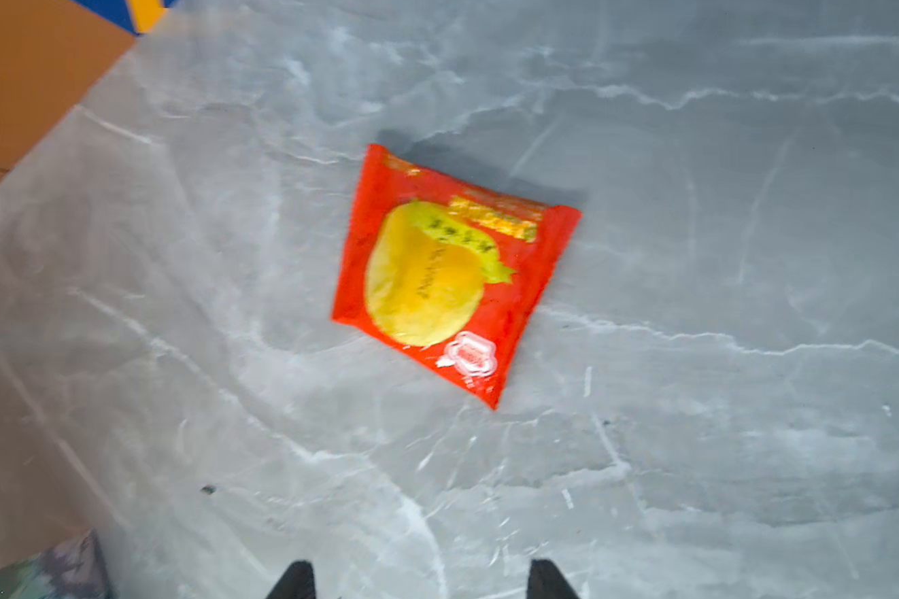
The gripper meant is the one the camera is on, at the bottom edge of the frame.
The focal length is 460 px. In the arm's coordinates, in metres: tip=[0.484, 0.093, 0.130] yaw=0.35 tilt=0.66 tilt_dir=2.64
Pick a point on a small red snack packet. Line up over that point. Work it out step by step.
Small red snack packet: at (447, 274)
Spot straight below the gripper: (546, 458)
Offset right in the image ~ -0.041 m
Offset up in the image ~ 0.075 m
Image right, in the arm's axes = (cos(yaw), sin(yaw)) = (cos(0.35), sin(0.35)) = (0.939, 0.343)
Image up, in the arm's axes = (-sin(yaw), cos(yaw)) = (-0.343, 0.939)
Move = offset right * image right + offset up * image up = -0.041 * (0.939, 0.343) + 0.075 * (-0.343, 0.939) = (-0.064, 0.056) m
Target = tip + move = (0.484, 0.093) + (-0.064, 0.056) = (0.420, 0.149) m
Distance to move = sqrt((-0.064)**2 + 0.056**2) = 0.085 m
Lined up before the move (within 0.02 m)? 0.085 >= 0.02, so no
